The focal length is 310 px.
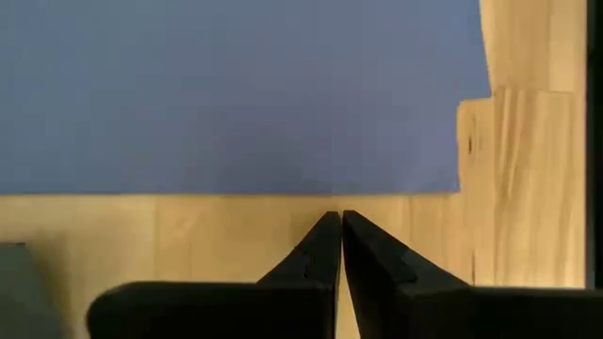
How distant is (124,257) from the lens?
0.100m

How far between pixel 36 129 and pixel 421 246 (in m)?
0.143

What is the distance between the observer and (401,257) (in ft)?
0.221

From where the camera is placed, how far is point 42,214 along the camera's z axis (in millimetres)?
94

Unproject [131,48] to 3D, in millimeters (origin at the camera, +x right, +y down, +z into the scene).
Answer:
(-58, -42, 102)

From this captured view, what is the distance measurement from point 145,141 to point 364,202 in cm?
8.3

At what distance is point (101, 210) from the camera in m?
0.099

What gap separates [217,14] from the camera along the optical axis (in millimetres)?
110

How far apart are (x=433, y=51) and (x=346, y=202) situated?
7.7 centimetres

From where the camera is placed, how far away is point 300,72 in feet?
0.390

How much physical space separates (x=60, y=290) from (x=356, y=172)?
0.107 metres

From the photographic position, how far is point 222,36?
0.111 meters

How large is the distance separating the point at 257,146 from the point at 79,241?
65 millimetres

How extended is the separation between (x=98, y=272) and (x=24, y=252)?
0.020 m

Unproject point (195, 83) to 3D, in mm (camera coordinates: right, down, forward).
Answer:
(-39, -32, 108)

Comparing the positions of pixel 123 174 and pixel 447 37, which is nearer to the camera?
pixel 123 174

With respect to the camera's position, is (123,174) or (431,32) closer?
(123,174)

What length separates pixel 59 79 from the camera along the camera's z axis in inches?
3.78

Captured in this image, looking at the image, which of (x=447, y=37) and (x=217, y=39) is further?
(x=447, y=37)

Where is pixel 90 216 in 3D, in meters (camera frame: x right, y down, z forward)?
(-0.069, 0.014, 0.098)

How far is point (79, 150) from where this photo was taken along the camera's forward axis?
0.097 m
